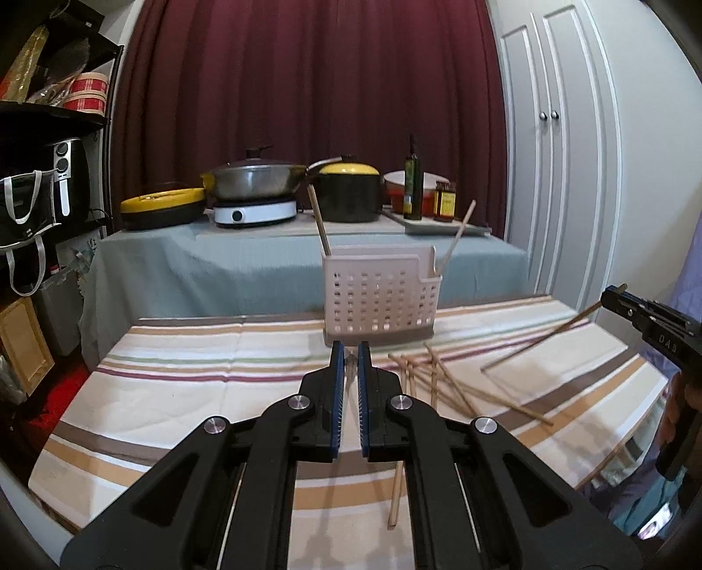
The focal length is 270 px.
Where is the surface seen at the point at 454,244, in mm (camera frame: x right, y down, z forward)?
(167, -63, 412)

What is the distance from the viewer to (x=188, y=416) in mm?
250

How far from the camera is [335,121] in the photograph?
0.955 metres

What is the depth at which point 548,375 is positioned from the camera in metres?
0.315

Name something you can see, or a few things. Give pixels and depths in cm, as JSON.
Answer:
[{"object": "oil bottle", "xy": [413, 184], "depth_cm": 74.3}, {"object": "striped tablecloth", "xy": [198, 373], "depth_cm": 33.0}, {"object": "white hotplate", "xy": [256, 213], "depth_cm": 65.5}, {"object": "jar", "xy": [445, 200], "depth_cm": 75.2}]

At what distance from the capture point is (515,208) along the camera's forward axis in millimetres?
1068

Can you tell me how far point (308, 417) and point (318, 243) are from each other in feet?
1.961

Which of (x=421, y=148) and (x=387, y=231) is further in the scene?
(x=421, y=148)

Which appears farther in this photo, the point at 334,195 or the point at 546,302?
the point at 334,195

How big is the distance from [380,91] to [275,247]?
0.841 metres

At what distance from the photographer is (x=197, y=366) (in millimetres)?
343

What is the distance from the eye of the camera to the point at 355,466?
217mm

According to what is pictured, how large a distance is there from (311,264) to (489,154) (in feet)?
2.952

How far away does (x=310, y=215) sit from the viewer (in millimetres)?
858

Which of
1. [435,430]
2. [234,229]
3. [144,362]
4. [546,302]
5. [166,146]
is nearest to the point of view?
[435,430]

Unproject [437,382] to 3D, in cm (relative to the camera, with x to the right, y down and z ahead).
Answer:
(11.6, 13.2, 33.2)

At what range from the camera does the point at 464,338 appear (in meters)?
0.432

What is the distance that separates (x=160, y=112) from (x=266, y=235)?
2.766 ft
